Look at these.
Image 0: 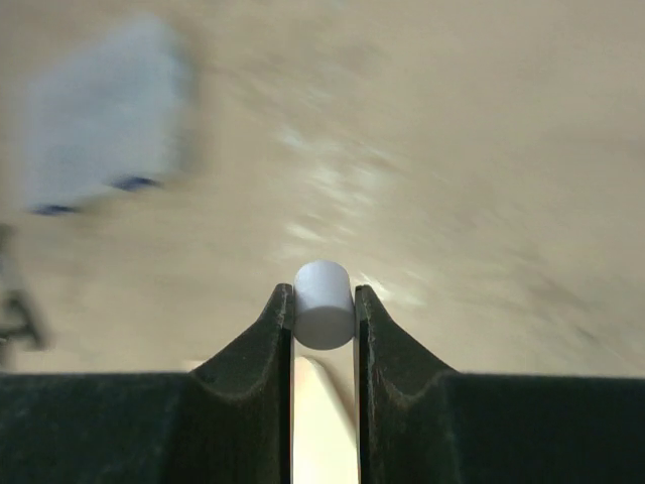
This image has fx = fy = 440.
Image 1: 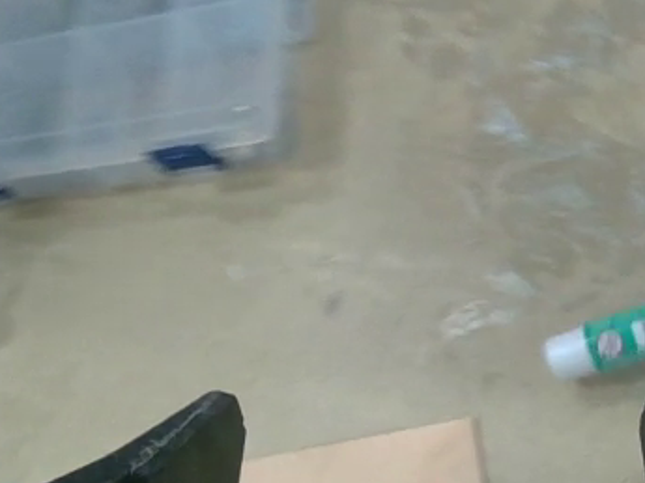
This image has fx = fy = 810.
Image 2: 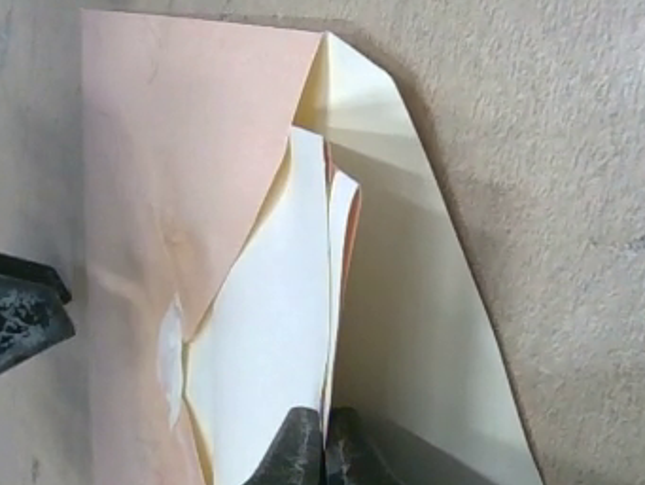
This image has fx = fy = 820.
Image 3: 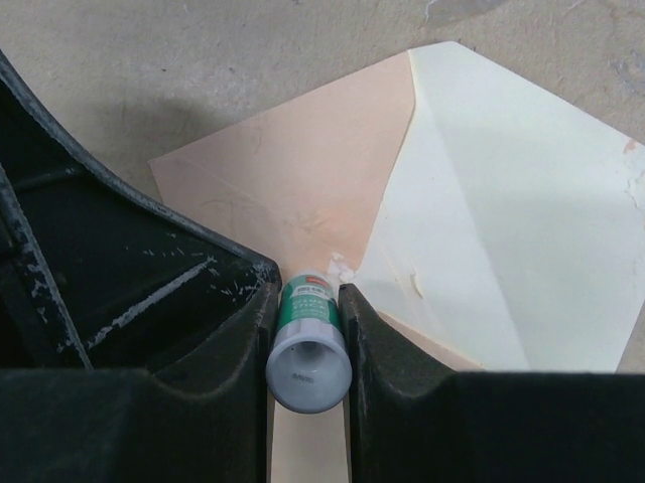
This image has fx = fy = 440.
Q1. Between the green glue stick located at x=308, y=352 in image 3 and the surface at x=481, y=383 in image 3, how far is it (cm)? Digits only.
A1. 7.5

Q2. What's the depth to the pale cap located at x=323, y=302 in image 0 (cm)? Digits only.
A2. 12.4

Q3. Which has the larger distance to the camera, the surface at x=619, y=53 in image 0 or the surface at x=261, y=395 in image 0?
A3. surface at x=619, y=53 in image 0

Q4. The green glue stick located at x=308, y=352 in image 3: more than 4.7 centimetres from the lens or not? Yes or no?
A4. Yes.

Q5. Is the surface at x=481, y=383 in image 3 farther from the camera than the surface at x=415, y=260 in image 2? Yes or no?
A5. No.

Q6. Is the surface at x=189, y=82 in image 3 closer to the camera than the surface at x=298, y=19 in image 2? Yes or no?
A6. No.

